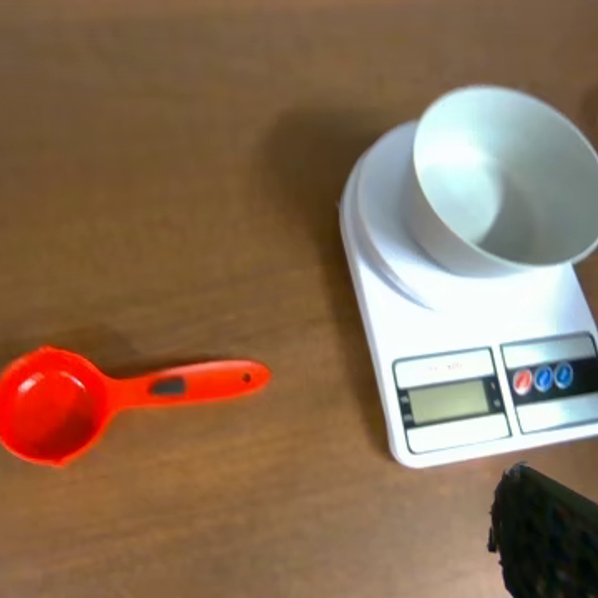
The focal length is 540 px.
In a horizontally mirrored copy of this shot, the red button at 522,379 sits on which side of the scoop at 57,399, left or right?
=> Left
If a divider were set up midway between the scoop at 57,399 and the red button at 522,379, which compartment would the red button at 522,379 end up in, from the camera's view: left or right?
=> Right
